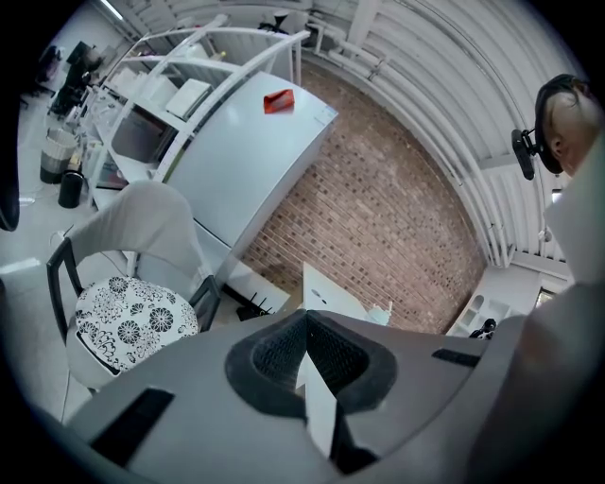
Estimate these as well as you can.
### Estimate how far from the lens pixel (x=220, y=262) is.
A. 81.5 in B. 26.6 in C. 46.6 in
B

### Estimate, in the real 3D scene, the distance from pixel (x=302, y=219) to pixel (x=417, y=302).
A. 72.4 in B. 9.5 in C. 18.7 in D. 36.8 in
A

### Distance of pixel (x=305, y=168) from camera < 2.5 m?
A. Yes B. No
A

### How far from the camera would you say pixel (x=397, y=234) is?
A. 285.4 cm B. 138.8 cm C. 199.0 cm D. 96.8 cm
B

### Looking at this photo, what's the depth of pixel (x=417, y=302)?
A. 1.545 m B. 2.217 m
A

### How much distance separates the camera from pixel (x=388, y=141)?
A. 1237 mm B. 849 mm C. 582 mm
A

